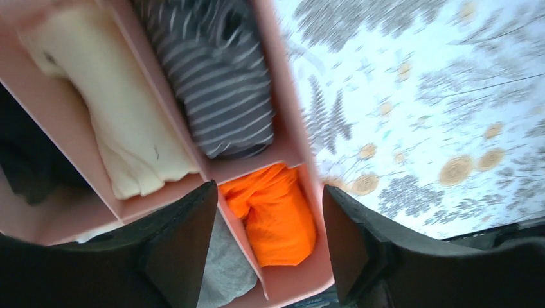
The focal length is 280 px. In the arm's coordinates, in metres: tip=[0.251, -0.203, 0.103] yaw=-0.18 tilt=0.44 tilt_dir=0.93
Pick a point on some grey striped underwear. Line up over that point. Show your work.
Grey striped underwear: pixel (203, 34)
Where the gripper would land: (262, 171)
Error right in the image ≈ -0.027 m
Error up in the image ≈ 0.076 m
Image right, in the arm's axes = (cos(yaw), sin(yaw)) = (cos(-0.18), sin(-0.18)) = (0.984, -0.179)
Image up, in the arm's axes = (-sin(yaw), cos(yaw)) = (0.179, 0.984)
Move = error right × image right + error up × image up = -0.027 × (0.984, -0.179) + 0.076 × (0.179, 0.984) = (-0.013, 0.080) m
New position = tip + move = (0.251, -0.203) + (-0.013, 0.080) = (0.238, -0.123) m
Length of the move = √((-0.013)² + 0.080²) = 0.081 m
Lined up before the move (within 0.02 m)? 0.081 ≥ 0.02, so no
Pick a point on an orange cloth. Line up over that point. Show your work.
Orange cloth: pixel (265, 199)
Where the gripper would land: (262, 171)
Error right in the image ≈ 0.004 m
Error up in the image ≈ -0.029 m
Image right, in the arm's axes = (cos(yaw), sin(yaw)) = (cos(-0.18), sin(-0.18)) = (0.984, -0.179)
Image up, in the arm's axes = (-sin(yaw), cos(yaw)) = (0.179, 0.984)
Move = error right × image right + error up × image up = 0.004 × (0.984, -0.179) + (-0.029) × (0.179, 0.984) = (-0.001, -0.029) m
New position = tip + move = (0.251, -0.203) + (-0.001, -0.029) = (0.250, -0.232) m
Length of the move = √((-0.001)² + (-0.029)²) = 0.029 m
Lined up before the move (within 0.02 m)? 0.029 ≥ 0.02, so no
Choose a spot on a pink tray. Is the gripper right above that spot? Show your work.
Pink tray: pixel (74, 213)
Where the gripper would land: (262, 171)
Error right in the image ≈ -0.124 m
Error up in the image ≈ -0.034 m
Image right, in the arm's axes = (cos(yaw), sin(yaw)) = (cos(-0.18), sin(-0.18)) = (0.984, -0.179)
Image up, in the arm's axes = (-sin(yaw), cos(yaw)) = (0.179, 0.984)
Move = error right × image right + error up × image up = -0.124 × (0.984, -0.179) + (-0.034) × (0.179, 0.984) = (-0.128, -0.011) m
New position = tip + move = (0.251, -0.203) + (-0.128, -0.011) = (0.123, -0.214) m
Length of the move = √((-0.128)² + (-0.011)²) = 0.128 m
Lined up (within 0.02 m)? 0.128 ≥ 0.02, so no
